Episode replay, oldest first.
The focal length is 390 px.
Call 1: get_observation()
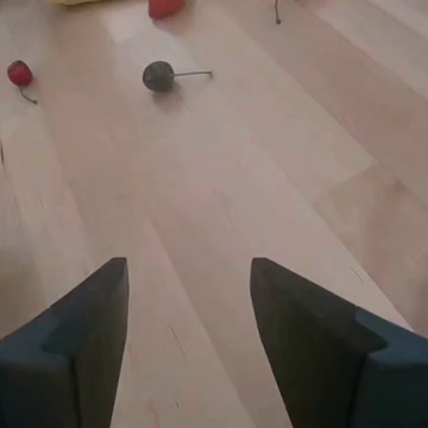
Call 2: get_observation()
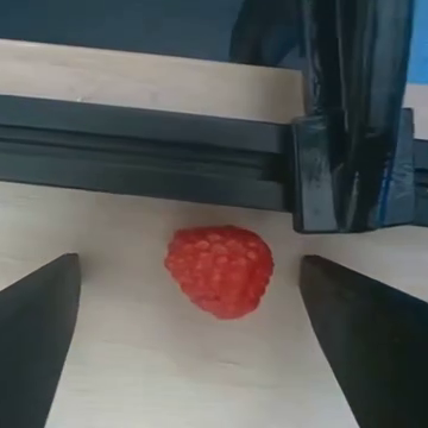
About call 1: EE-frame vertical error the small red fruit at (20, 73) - Up 2.1 inches.
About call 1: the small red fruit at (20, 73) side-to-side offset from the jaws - Left 5.9 inches.
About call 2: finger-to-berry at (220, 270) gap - 0.4 inches.
